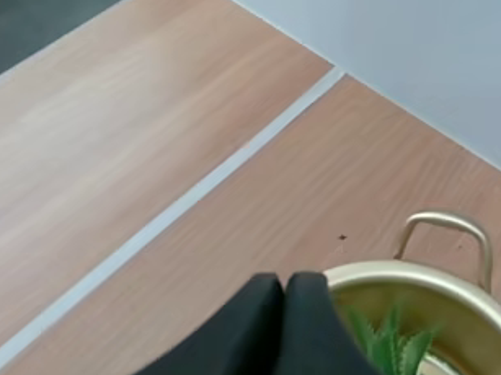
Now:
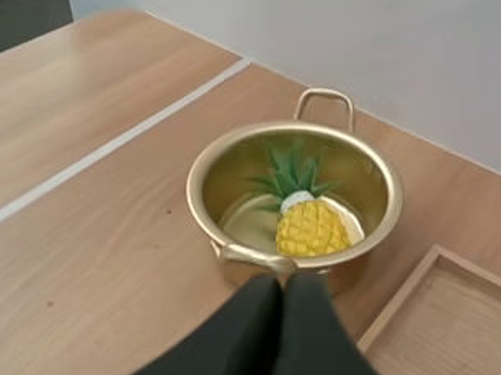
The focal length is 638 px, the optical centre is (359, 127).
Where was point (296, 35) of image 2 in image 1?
[411, 55]
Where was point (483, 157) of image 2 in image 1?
out of view
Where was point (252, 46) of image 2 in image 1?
[349, 54]
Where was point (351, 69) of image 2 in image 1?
[494, 117]
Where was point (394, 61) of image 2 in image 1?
out of view
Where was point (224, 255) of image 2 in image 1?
out of view
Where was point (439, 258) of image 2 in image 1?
out of view
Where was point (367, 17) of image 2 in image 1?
out of view
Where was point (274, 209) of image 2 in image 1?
out of view
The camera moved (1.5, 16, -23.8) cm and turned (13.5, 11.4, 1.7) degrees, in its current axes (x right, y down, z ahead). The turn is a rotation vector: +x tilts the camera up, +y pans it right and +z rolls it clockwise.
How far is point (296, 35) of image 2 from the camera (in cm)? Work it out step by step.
In image 1: (411, 55)
Lens distortion: small
Without the rotation = (411, 55) rotated by (-13.5, -11.4, -1.7) degrees = (283, 207)
Parallax in y = 207 - 35 = 172 px
Pixels from centre = 207 - 127 = 80 px
Depth = (focal length * move down - pixels from centre * move ahead) / parallax = (638 * 16 - 80 * (-23.8)) / 172 = (10208 - (-1904)) / 172 = 12112 / 172 = 70.4 cm
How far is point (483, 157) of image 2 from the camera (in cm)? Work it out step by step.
In image 1: out of view, so can't triangulate
Estimated depth ≈ 64.1 cm
